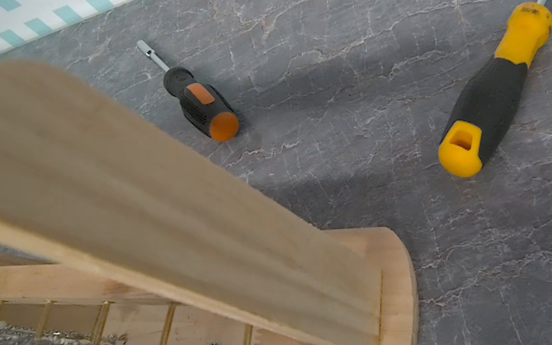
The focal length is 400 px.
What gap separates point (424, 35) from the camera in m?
0.28

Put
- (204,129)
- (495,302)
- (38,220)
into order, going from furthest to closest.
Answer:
(204,129)
(495,302)
(38,220)

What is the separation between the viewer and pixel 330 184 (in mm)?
271

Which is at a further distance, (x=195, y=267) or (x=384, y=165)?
(x=384, y=165)

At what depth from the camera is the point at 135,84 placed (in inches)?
17.78

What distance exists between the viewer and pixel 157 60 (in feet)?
1.42

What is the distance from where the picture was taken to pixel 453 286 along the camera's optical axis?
0.20m

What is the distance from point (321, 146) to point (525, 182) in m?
0.14

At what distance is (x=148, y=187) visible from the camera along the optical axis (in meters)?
0.10

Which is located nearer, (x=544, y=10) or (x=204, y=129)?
(x=544, y=10)

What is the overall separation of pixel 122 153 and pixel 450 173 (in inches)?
7.58

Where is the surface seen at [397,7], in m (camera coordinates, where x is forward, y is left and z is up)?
(0.307, -0.098, 0.124)

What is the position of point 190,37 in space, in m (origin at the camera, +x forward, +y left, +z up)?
(0.438, 0.081, 0.128)

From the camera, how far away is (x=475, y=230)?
20.4 cm

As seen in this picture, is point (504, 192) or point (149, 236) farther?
point (504, 192)

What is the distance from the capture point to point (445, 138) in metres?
0.21

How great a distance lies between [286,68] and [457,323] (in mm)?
234

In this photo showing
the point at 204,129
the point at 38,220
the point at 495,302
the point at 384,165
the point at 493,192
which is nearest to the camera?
the point at 38,220

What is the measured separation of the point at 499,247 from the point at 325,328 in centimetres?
10.7

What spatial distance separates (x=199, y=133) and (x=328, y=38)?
0.13 m

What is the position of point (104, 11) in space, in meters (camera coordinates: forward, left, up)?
(0.559, 0.203, 0.186)

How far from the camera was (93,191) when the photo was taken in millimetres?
83

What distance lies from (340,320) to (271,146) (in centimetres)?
16.9
